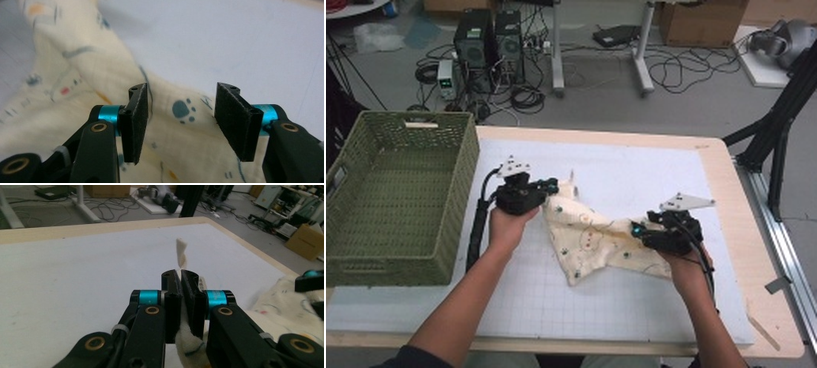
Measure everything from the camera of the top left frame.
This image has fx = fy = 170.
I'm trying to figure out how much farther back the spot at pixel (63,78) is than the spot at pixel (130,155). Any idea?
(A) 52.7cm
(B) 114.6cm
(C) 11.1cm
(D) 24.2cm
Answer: C
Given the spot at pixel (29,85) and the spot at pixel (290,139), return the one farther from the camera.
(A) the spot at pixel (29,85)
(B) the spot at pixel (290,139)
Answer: A
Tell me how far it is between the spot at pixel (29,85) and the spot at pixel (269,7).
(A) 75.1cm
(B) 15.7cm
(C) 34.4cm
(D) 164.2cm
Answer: C
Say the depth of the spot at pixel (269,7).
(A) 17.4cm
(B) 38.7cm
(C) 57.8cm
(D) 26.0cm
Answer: D
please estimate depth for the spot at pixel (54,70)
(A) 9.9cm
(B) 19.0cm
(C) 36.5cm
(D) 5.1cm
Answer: B
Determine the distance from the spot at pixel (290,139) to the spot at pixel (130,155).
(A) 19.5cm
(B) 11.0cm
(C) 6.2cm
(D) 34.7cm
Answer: C
